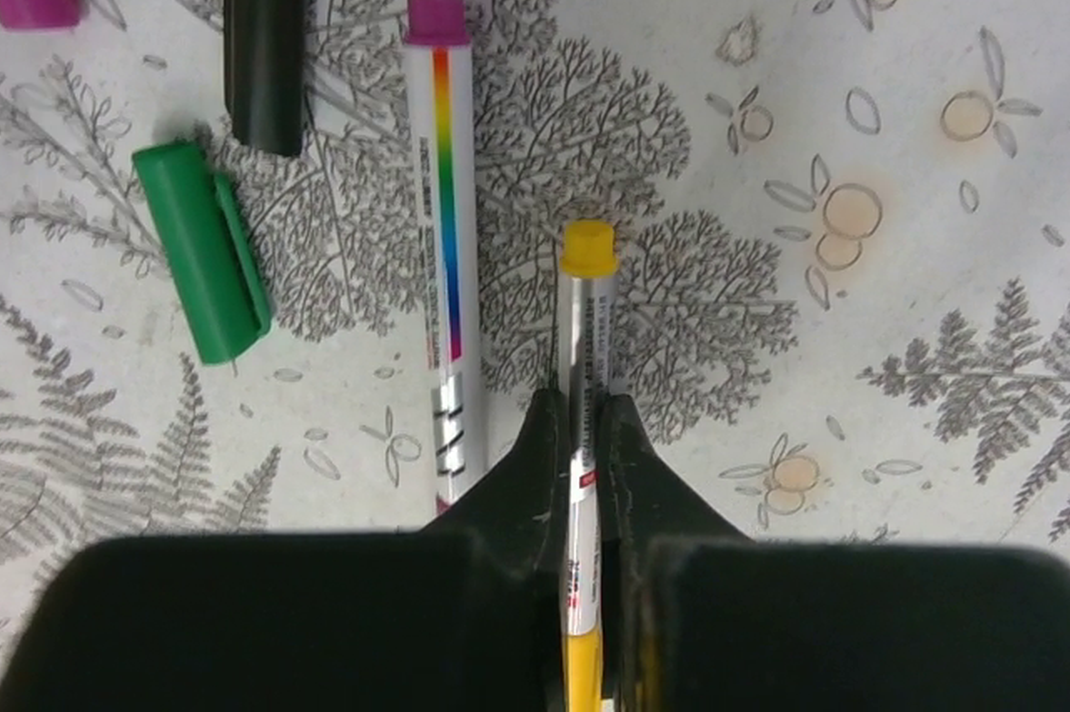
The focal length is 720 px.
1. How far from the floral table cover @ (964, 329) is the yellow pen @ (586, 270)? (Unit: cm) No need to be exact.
About 7 centimetres
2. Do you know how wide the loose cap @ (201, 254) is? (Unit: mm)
About 14 millimetres
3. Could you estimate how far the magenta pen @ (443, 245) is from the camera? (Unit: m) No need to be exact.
About 0.13 metres
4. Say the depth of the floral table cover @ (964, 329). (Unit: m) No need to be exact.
About 0.14 metres
